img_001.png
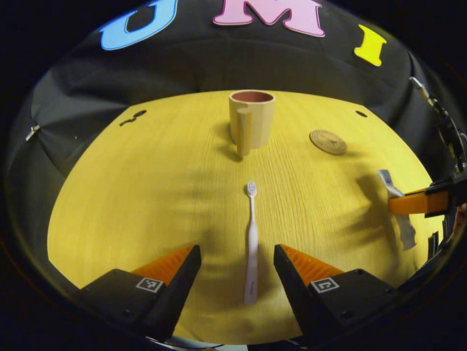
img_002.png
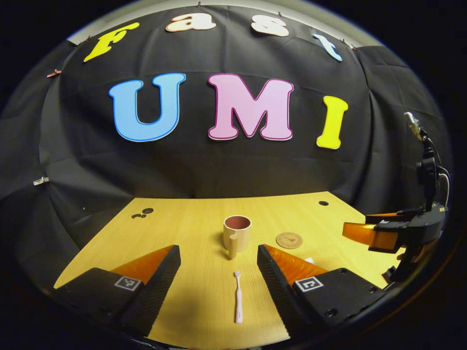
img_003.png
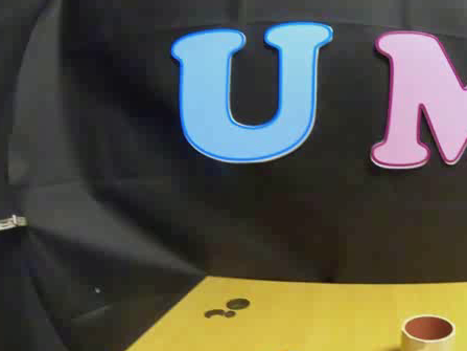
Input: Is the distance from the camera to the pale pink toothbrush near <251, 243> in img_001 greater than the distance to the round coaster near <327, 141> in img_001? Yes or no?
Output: No.
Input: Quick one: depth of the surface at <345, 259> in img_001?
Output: 5.3 inches.
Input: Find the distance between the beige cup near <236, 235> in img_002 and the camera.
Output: 13.9 inches.
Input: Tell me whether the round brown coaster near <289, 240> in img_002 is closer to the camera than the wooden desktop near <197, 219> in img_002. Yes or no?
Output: Yes.
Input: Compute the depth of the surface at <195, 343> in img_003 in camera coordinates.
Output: 20.2 inches.
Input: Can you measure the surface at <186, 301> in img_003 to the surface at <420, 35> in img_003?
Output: 29.9 inches.
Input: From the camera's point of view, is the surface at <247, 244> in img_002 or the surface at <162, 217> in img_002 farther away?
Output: The surface at <162, 217> in img_002.
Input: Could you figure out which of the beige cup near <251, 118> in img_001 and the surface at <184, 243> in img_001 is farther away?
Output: The beige cup near <251, 118> in img_001.
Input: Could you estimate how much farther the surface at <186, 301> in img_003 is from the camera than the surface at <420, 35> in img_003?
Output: 5.9 inches.
